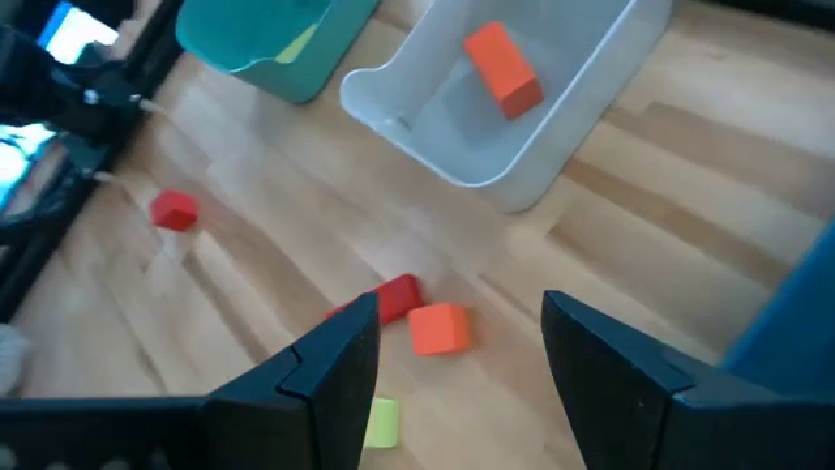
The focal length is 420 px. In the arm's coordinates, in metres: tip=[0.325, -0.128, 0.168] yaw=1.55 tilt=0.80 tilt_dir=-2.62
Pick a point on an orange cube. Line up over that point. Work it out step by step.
Orange cube: at (439, 325)
Spot straight below the gripper: (577, 344)
Offset right in the picture: about -0.077 m
Offset up in the picture: about 0.011 m
Picture right, in the arm's axes = (cos(yaw), sin(yaw)) = (cos(1.55), sin(1.55)) = (0.021, 1.000)
Picture up, in the arm's axes = (-sin(yaw), cos(yaw)) = (-1.000, 0.021)
Move = offset right * picture right + offset up * picture up = -0.077 * (0.021, 1.000) + 0.011 * (-1.000, 0.021) = (-0.013, -0.077) m
Target = tip + move = (0.325, -0.128) + (-0.013, -0.077) = (0.312, -0.205) m
Length of the move = sqrt((-0.013)^2 + (-0.077)^2) = 0.078 m
Already lined up (within 0.02 m)? 0.078 >= 0.02, so no
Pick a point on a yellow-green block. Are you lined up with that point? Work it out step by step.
Yellow-green block: at (384, 419)
Spot straight below the gripper: (577, 344)
Offset right in the picture: about -0.128 m
Offset up in the picture: about -0.049 m
Picture right, in the arm's axes = (cos(yaw), sin(yaw)) = (cos(1.55), sin(1.55)) = (0.021, 1.000)
Picture up, in the arm's axes = (-sin(yaw), cos(yaw)) = (-1.000, 0.021)
Move = offset right * picture right + offset up * picture up = -0.128 * (0.021, 1.000) + (-0.049) * (-1.000, 0.021) = (0.046, -0.129) m
Target = tip + move = (0.325, -0.128) + (0.046, -0.129) = (0.371, -0.257) m
Length of the move = sqrt(0.046^2 + (-0.129)^2) = 0.137 m
Lined up (within 0.02 m)? 0.137 >= 0.02, so no
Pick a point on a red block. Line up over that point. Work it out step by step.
Red block: at (175, 204)
Spot straight below the gripper: (577, 344)
Offset right in the picture: about -0.367 m
Offset up in the picture: about 0.140 m
Picture right, in the arm's axes = (cos(yaw), sin(yaw)) = (cos(1.55), sin(1.55)) = (0.021, 1.000)
Picture up, in the arm's axes = (-sin(yaw), cos(yaw)) = (-1.000, 0.021)
Move = offset right * picture right + offset up * picture up = -0.367 * (0.021, 1.000) + 0.140 * (-1.000, 0.021) = (-0.148, -0.364) m
Target = tip + move = (0.325, -0.128) + (-0.148, -0.364) = (0.177, -0.492) m
Length of the move = sqrt((-0.148)^2 + (-0.364)^2) = 0.393 m
Already lined up (within 0.02 m)? 0.393 >= 0.02, so no
